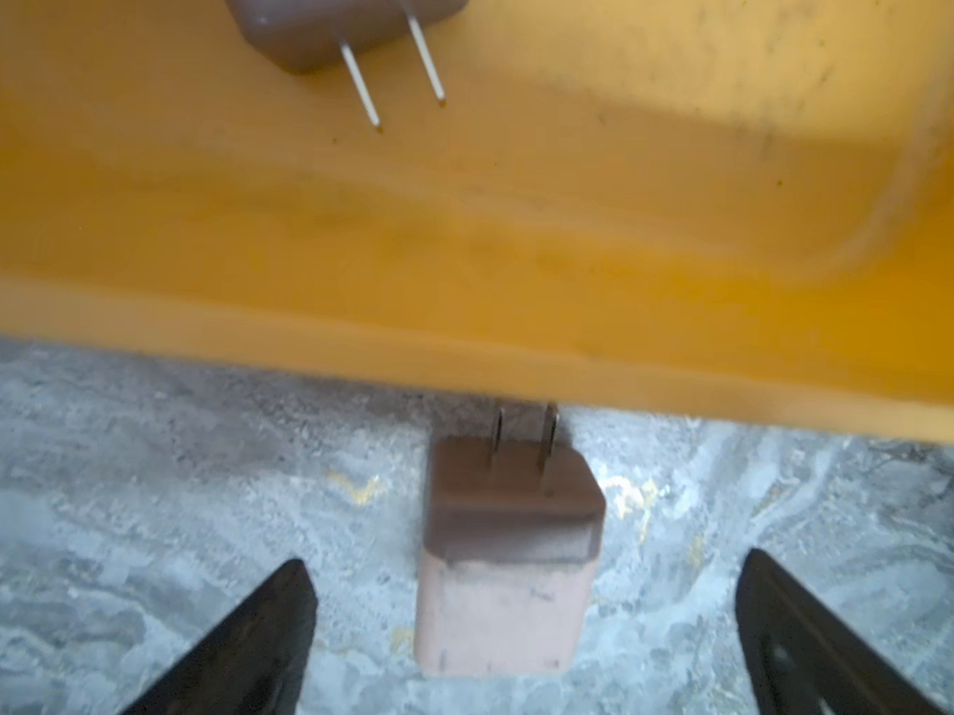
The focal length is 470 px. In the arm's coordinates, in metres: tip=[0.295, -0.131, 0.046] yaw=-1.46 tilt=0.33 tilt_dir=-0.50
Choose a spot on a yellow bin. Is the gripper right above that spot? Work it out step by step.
Yellow bin: pixel (802, 174)
Spot straight below the gripper: (520, 543)
Gap right in the picture ≈ 0.078 m
Gap up in the picture ≈ 0.075 m
Picture right, in the arm's axes = (cos(yaw), sin(yaw)) = (cos(-1.46), sin(-1.46)) = (0.111, -0.994)
Picture up, in the arm's axes = (-sin(yaw), cos(yaw)) = (0.994, 0.111)
Move = gap right · picture right + gap up · picture up = 0.078 · (0.111, -0.994) + 0.075 · (0.994, 0.111) = (0.083, -0.069) m
New position = tip + move = (0.295, -0.131) + (0.083, -0.069) = (0.378, -0.200) m
Length of the move = √(0.083² + (-0.069)²) = 0.108 m
Lined up (within 0.02 m)? 0.108 ≥ 0.02, so no
